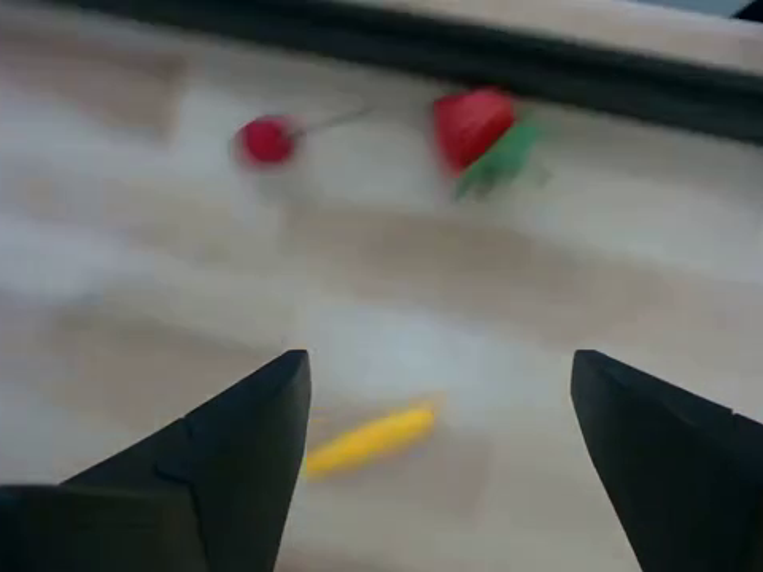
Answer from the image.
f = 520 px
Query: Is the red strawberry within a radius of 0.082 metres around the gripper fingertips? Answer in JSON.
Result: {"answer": false}
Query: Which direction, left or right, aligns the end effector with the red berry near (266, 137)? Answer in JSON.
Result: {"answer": "left"}
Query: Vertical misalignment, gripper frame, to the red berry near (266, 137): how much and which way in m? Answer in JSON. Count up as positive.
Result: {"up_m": 0.038}
